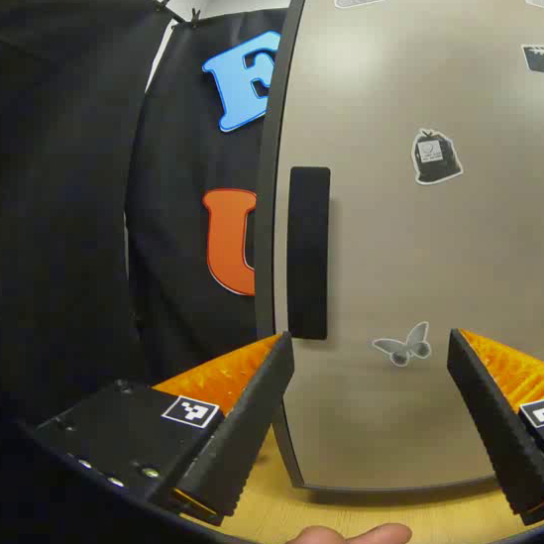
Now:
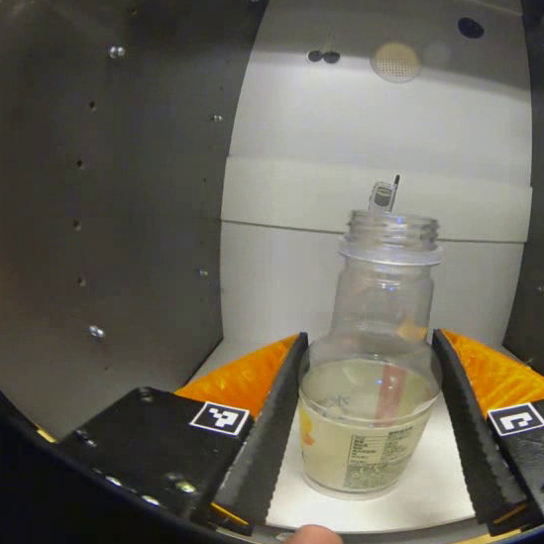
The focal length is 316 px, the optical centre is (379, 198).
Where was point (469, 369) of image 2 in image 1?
on the gripper
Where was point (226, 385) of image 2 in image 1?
on the gripper
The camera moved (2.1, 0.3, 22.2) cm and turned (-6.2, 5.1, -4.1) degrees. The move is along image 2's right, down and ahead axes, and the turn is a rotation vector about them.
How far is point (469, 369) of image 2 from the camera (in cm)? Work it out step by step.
In image 1: it moves with the camera, so can't triangulate
Estimated depth ≈ 10.0 cm
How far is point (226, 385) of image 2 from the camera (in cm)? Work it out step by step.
In image 1: it moves with the camera, so can't triangulate
Estimated depth ≈ 8.0 cm
